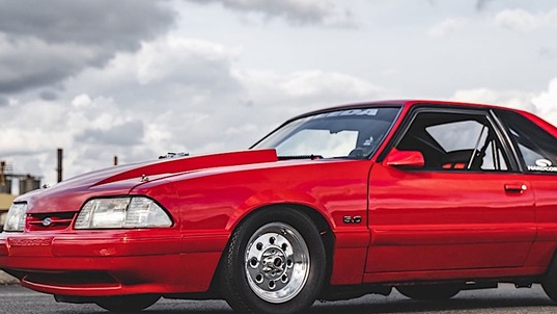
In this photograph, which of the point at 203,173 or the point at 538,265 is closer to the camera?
the point at 203,173

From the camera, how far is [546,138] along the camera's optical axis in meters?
8.20

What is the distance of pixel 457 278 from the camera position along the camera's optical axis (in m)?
7.31

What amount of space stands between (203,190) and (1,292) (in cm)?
412

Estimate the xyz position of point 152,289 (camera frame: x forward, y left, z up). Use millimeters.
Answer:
(6201, 733, -774)

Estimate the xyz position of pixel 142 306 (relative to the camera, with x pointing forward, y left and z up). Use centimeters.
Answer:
(724, 93, -102)

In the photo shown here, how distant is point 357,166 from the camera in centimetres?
678

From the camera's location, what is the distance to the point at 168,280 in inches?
245

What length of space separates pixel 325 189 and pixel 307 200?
0.16m

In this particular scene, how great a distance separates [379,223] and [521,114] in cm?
207

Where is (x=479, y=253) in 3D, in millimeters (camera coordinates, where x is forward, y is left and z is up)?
(7333, -1413, -674)

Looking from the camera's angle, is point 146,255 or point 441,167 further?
point 441,167

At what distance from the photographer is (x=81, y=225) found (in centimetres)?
624

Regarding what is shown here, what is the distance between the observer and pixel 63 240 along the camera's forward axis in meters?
6.22

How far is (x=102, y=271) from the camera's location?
20.3ft

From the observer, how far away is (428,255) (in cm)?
707

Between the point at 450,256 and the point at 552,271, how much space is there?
43.5 inches

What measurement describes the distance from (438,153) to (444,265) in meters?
0.91

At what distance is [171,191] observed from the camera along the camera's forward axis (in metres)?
6.17

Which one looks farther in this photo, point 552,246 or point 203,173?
point 552,246

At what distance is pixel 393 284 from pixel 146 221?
185 centimetres
